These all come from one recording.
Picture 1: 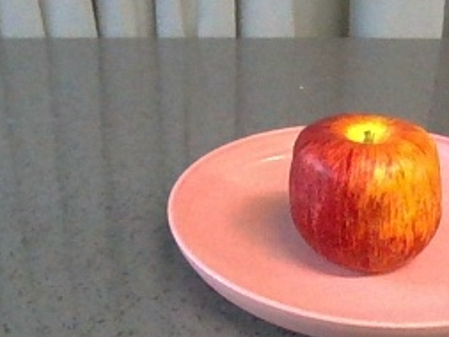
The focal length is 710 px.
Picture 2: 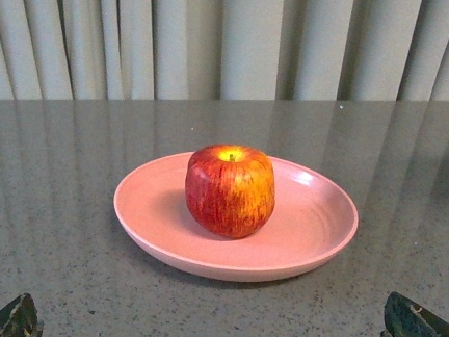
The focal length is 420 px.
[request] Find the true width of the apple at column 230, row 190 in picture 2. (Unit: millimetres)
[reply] around 68 millimeters
